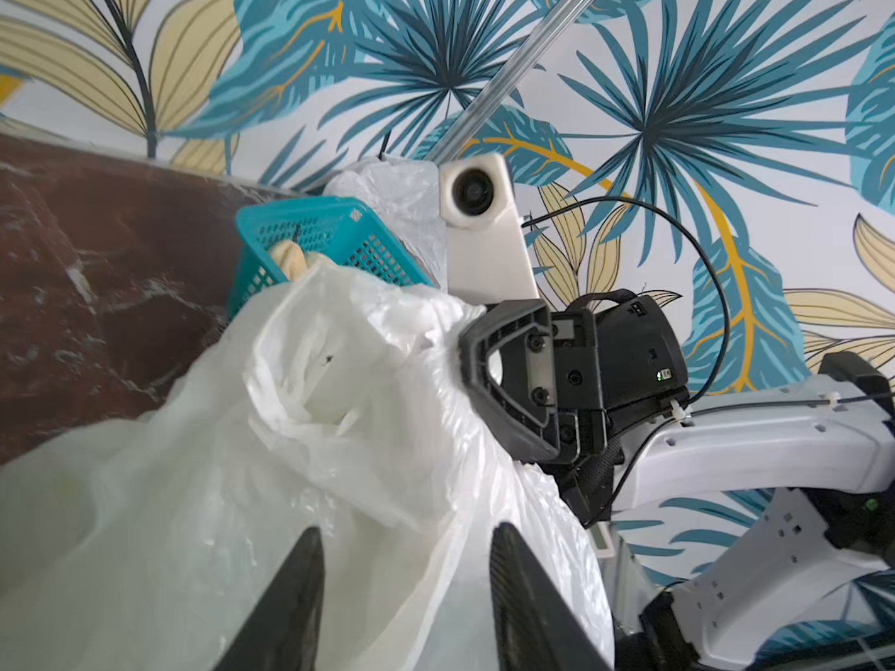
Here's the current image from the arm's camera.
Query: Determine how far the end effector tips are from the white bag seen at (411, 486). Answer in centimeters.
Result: I estimate 3.1 cm.
